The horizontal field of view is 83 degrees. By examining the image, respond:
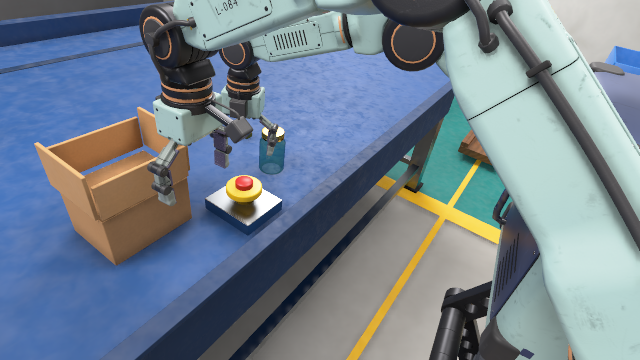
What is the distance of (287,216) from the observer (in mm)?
938

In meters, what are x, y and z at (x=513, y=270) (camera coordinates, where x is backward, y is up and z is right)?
(-0.419, -0.104, 0.223)

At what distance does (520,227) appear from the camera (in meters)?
0.469

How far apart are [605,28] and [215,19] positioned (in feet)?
20.694

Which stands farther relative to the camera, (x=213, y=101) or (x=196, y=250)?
(x=196, y=250)

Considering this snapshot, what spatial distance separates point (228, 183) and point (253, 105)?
0.865 feet

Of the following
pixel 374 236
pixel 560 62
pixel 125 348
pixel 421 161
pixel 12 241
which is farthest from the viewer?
pixel 421 161

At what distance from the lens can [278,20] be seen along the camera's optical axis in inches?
12.87

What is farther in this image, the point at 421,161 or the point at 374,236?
the point at 421,161

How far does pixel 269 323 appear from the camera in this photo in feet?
4.745

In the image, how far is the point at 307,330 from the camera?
5.509 feet

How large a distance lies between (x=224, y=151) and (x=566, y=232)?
1.598ft

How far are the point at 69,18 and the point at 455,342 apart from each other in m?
2.106

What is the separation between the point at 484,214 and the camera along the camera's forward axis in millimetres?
2517

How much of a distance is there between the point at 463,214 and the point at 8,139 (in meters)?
2.381

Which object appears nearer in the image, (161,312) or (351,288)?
(161,312)

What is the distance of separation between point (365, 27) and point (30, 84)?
1.397 m

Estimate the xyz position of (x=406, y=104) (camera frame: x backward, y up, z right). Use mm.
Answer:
(-1631, 338, 387)

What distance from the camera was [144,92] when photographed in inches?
55.69

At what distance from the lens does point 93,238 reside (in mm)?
776

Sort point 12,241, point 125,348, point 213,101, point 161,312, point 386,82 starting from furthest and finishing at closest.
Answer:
point 386,82 > point 12,241 > point 161,312 > point 125,348 > point 213,101

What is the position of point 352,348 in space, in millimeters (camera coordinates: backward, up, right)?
(-1637, -757, 146)

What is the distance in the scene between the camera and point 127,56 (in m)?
1.674
